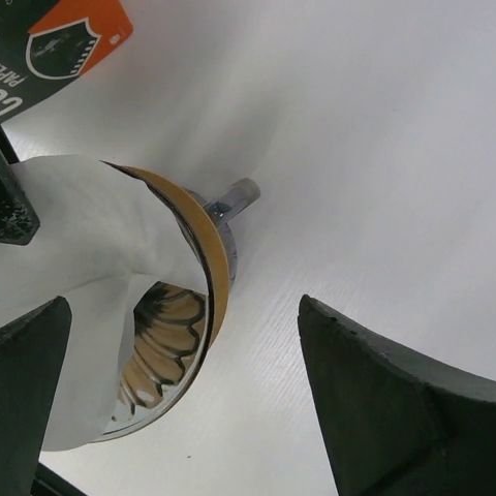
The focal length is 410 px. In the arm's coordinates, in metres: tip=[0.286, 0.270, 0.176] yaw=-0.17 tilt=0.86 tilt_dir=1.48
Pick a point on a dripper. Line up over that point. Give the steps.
Dripper: at (169, 357)
Going straight down, the gripper lands at: (186, 302)
Error right in the picture ≈ -0.007 m
Error up in the picture ≈ -0.023 m
Picture right, in the arm's axes = (cos(yaw), sin(yaw)) = (cos(-0.17), sin(-0.17)) = (0.986, -0.169)
Picture up, in the arm's axes = (-sin(yaw), cos(yaw)) = (0.169, 0.986)
Move = error right × picture right + error up × picture up = -0.007 × (0.986, -0.169) + (-0.023) × (0.169, 0.986) = (-0.011, -0.021) m
Target = tip + move = (0.286, 0.270) + (-0.011, -0.021) = (0.275, 0.249) m
Length of the move = √((-0.011)² + (-0.021)²) = 0.024 m
Already lined up (within 0.02 m)? 0.024 ≥ 0.02, so no
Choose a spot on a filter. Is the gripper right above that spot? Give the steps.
Filter: at (70, 237)
Going straight down, the gripper lands at: (186, 302)
Error right in the picture ≈ -0.045 m
Error up in the picture ≈ 0.025 m
Picture right, in the arm's axes = (cos(yaw), sin(yaw)) = (cos(-0.17), sin(-0.17)) = (0.986, -0.169)
Picture up, in the arm's axes = (-sin(yaw), cos(yaw)) = (0.169, 0.986)
Move = error right × picture right + error up × picture up = -0.045 × (0.986, -0.169) + 0.025 × (0.169, 0.986) = (-0.040, 0.032) m
Target = tip + move = (0.286, 0.270) + (-0.040, 0.032) = (0.246, 0.302) m
Length of the move = √((-0.040)² + 0.032²) = 0.051 m
Lined up (within 0.02 m)? 0.051 ≥ 0.02, so no
